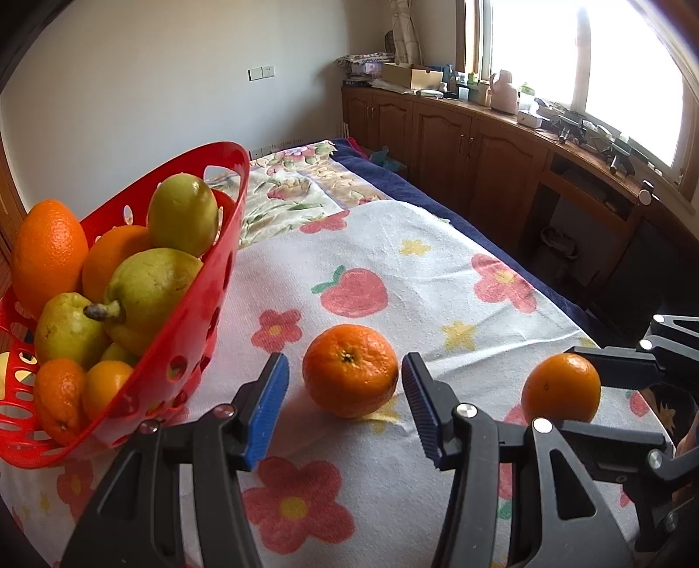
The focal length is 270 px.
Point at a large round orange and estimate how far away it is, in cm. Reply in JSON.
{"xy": [350, 363], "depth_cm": 10.8}
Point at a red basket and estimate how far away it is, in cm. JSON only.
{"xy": [166, 375], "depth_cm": 7.1}
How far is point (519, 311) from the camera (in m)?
0.168
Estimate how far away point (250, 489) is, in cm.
10.1
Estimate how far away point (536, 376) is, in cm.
7.8
